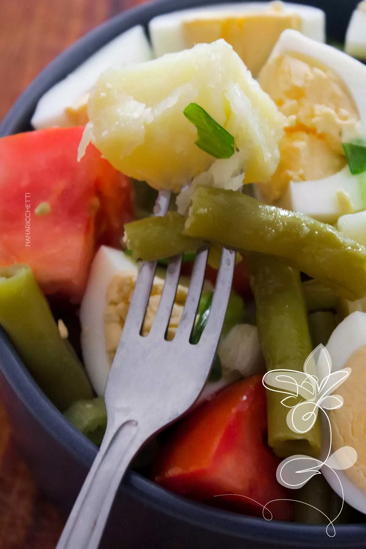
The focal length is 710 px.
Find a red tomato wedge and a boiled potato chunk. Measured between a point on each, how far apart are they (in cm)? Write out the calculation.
Red tomato wedge: pixel (226, 454), depth ≈ 16.2 cm
Boiled potato chunk: pixel (163, 125), depth ≈ 16.3 cm
Difference across the image ≈ 7.7 cm
Depth difference = 16.3 − 16.2 = 0.1 cm
Distance = √(difference across the image² + depth difference²) = √(7.7² + 0.1²) = 7.7 cm
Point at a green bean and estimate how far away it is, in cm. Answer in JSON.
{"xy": [281, 345], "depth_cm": 16.9}
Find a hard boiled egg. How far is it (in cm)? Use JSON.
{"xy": [114, 314], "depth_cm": 18.9}
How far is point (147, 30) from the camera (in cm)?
24.2
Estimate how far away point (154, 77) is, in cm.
16.7
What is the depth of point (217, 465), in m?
0.16
